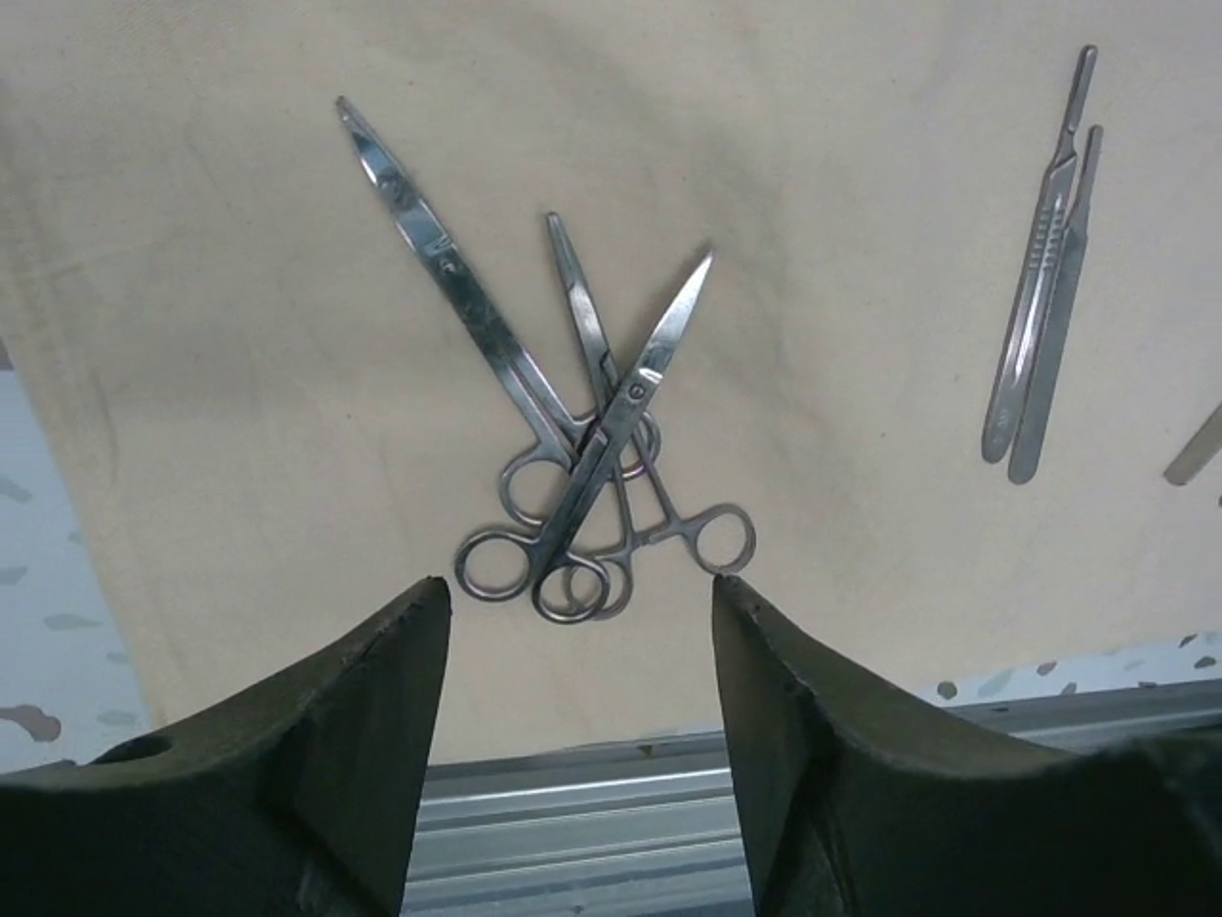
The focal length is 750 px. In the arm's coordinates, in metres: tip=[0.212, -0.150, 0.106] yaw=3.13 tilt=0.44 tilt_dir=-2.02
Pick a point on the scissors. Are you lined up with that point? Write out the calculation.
Scissors: at (558, 430)
Going straight down, the gripper lands at: (534, 416)
Gap right in the picture ≈ 0.007 m
Gap up in the picture ≈ -0.006 m
Picture right, in the arm's axes = (cos(yaw), sin(yaw)) = (cos(3.13), sin(3.13)) = (-1.000, 0.012)
Picture up, in the arm's axes = (-sin(yaw), cos(yaw)) = (-0.012, -1.000)
Move = gap right × picture right + gap up × picture up = 0.007 × (-1.000, 0.012) + (-0.006) × (-0.012, -1.000) = (-0.007, 0.006) m
Goal = tip + move = (0.212, -0.150) + (-0.007, 0.006) = (0.205, -0.144) m
Length of the move = √((-0.007)² + 0.006²) = 0.009 m
Lined up (within 0.02 m)? 0.009 < 0.02, so yes
